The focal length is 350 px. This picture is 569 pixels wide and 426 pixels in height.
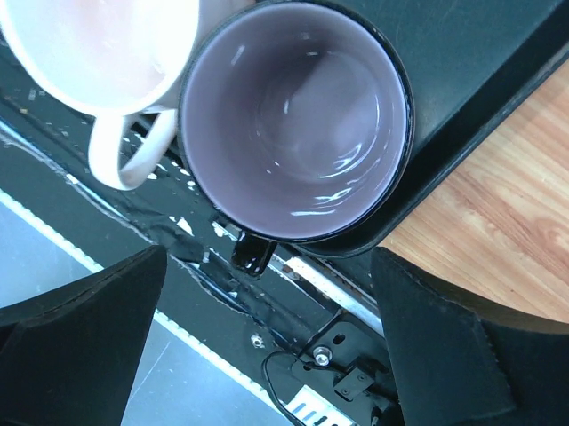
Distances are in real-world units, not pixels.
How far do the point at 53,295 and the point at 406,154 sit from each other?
11.7 centimetres

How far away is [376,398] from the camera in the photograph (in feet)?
0.843

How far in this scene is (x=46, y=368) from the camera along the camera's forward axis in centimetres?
7.5

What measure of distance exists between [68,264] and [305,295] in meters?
0.201

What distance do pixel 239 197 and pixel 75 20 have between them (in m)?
0.115

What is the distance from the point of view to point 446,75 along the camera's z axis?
184 mm

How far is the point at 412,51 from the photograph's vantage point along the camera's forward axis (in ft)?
0.604

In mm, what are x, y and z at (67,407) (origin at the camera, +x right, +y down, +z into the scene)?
(-52, 48, 83)

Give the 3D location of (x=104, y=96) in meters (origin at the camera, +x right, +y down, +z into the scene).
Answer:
(-0.074, -0.048, 0.144)

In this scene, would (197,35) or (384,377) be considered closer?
(197,35)

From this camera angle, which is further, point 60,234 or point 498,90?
point 60,234

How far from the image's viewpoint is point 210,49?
0.410 ft

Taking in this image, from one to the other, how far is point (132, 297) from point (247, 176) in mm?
74

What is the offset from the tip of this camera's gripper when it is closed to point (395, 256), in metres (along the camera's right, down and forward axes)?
(0.049, -0.002, -0.019)

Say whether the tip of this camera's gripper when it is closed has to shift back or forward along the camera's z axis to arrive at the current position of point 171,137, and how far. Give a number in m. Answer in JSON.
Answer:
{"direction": "forward", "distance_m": 0.041}

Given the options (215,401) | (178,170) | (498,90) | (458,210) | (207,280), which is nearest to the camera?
(498,90)

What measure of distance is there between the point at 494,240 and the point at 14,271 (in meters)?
0.384

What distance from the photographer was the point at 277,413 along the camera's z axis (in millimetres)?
289

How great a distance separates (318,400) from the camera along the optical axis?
0.277 meters

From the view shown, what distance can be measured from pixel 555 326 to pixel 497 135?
0.487ft

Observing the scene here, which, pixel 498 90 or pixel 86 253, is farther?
pixel 86 253

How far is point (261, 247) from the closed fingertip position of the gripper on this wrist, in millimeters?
13

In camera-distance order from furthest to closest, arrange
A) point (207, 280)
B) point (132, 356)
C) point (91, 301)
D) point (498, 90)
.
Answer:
point (207, 280) → point (498, 90) → point (132, 356) → point (91, 301)

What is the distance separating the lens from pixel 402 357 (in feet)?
0.369

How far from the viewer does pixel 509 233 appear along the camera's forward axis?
20.3cm

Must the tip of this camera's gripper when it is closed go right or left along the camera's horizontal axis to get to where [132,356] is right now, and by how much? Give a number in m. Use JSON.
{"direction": "left", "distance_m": 0.045}

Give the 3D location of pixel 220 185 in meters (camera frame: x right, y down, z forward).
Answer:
(-0.026, -0.011, 0.145)
